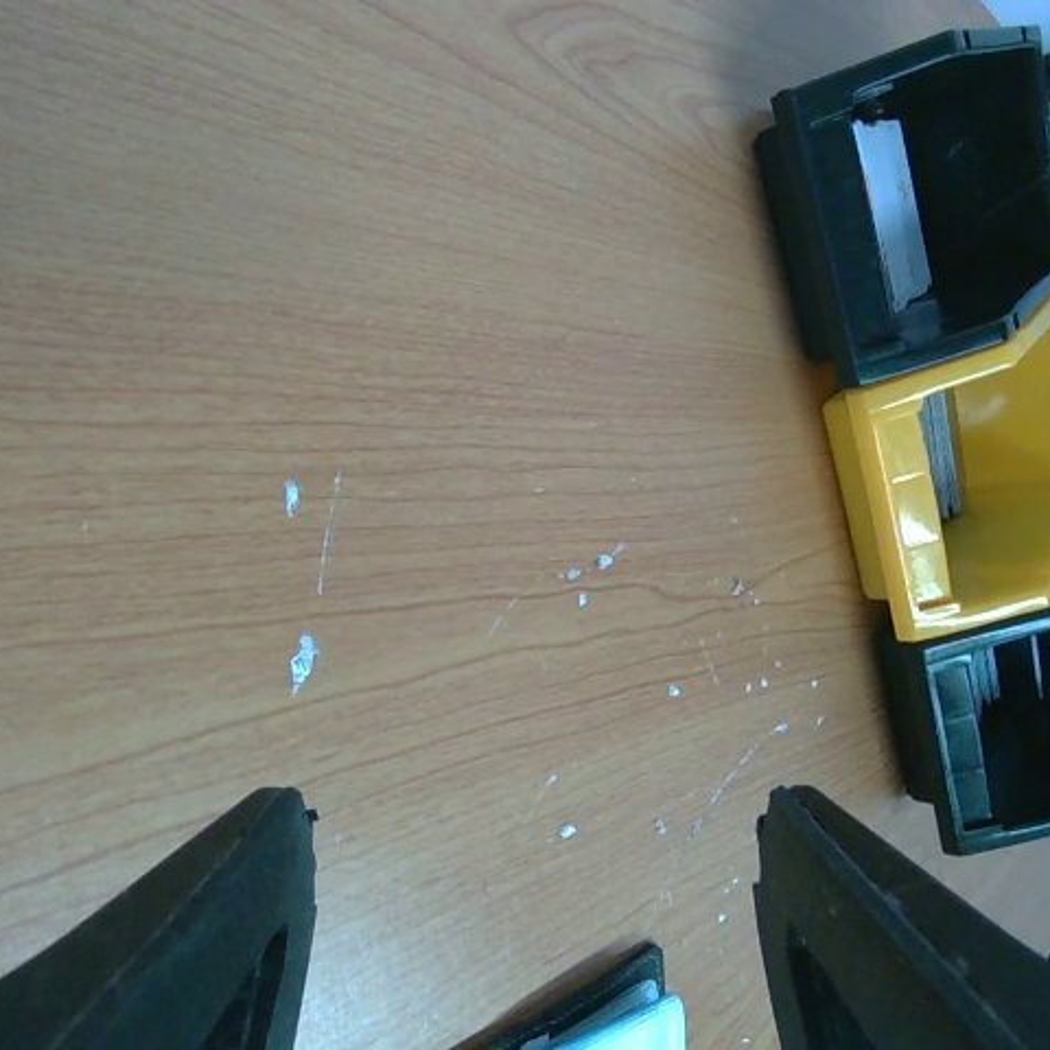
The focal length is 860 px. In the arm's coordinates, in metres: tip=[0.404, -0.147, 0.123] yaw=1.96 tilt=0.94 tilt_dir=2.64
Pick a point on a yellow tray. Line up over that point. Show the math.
Yellow tray: pixel (987, 567)
Going straight down, the gripper lands at: (132, 739)
Error right in the picture ≈ 0.395 m
Error up in the picture ≈ 0.047 m
Picture right, in the arm's axes = (cos(yaw), sin(yaw)) = (cos(1.96), sin(1.96)) = (-0.379, 0.925)
Picture up, in the arm's axes = (-sin(yaw), cos(yaw)) = (-0.925, -0.379)
Move = error right × picture right + error up × picture up = 0.395 × (-0.379, 0.925) + 0.047 × (-0.925, -0.379) = (-0.193, 0.348) m
Goal = tip + move = (0.404, -0.147) + (-0.193, 0.348) = (0.211, 0.201) m
Distance to move = √((-0.193)² + 0.348²) = 0.398 m
Lined up before the move (within 0.02 m)? 0.398 ≥ 0.02, so no
